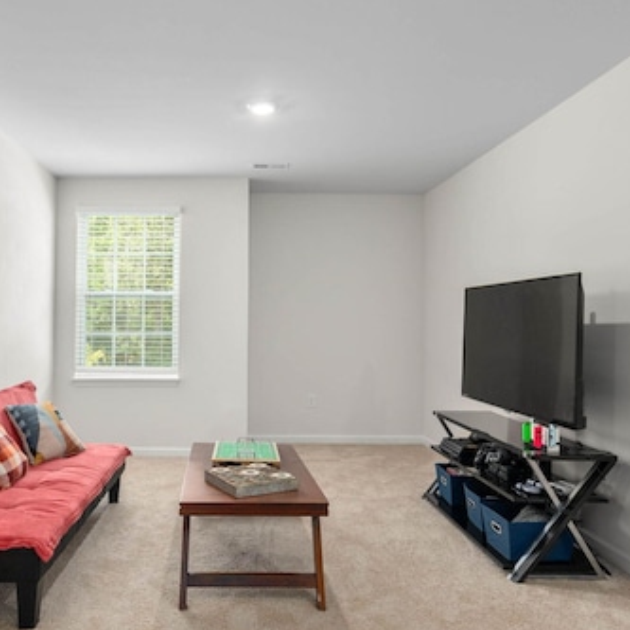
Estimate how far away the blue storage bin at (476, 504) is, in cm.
324.2
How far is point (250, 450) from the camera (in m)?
3.062
